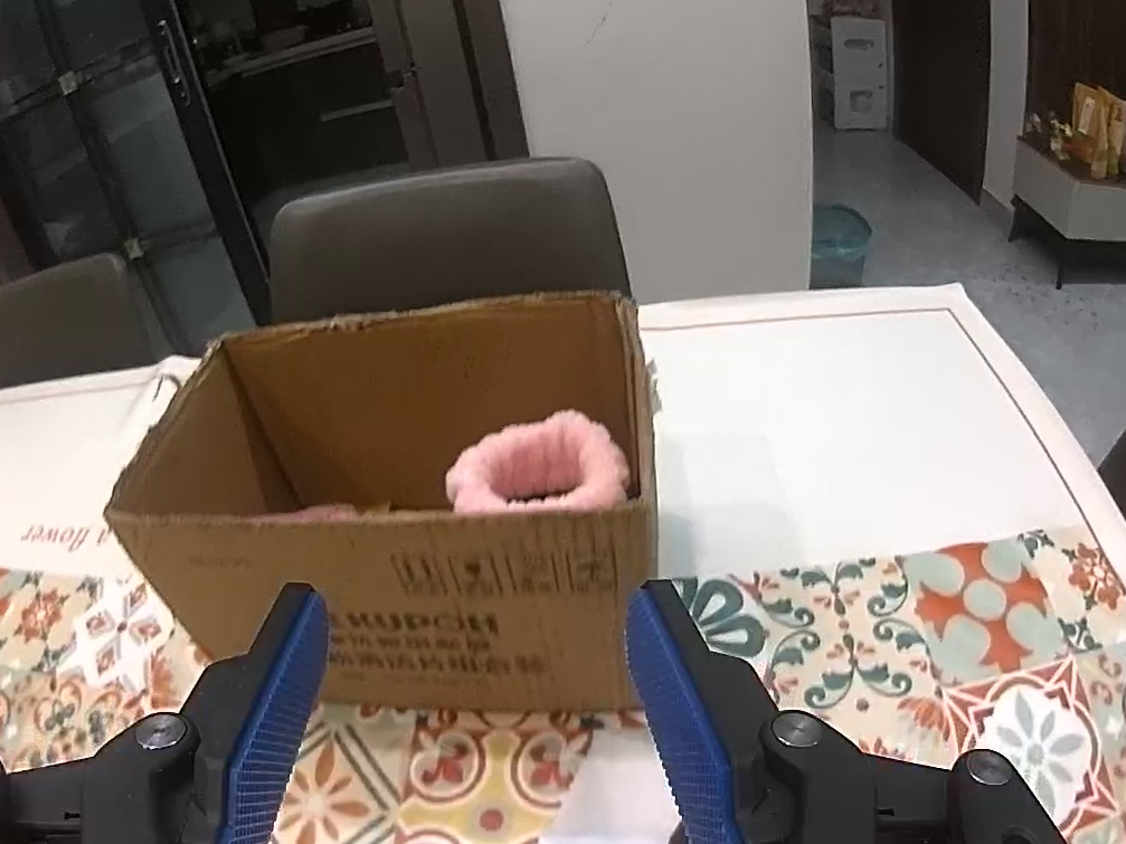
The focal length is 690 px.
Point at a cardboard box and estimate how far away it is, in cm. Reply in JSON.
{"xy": [398, 597], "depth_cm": 26.0}
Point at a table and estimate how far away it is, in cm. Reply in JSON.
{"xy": [855, 416], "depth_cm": 43.1}
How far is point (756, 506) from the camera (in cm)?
39.2
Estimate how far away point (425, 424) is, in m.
0.389
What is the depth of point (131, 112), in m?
1.429
